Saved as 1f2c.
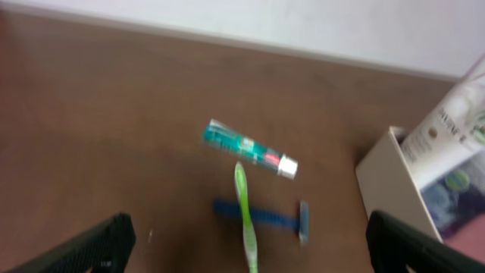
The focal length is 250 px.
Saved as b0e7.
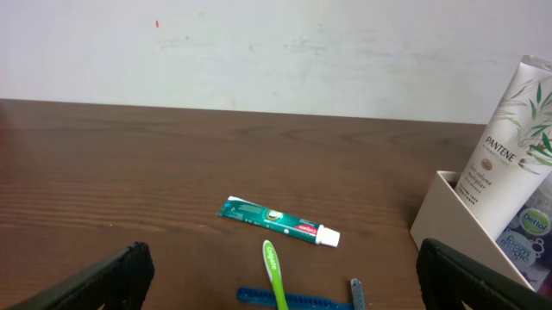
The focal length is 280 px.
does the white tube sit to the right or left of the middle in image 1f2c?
right
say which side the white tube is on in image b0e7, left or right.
right
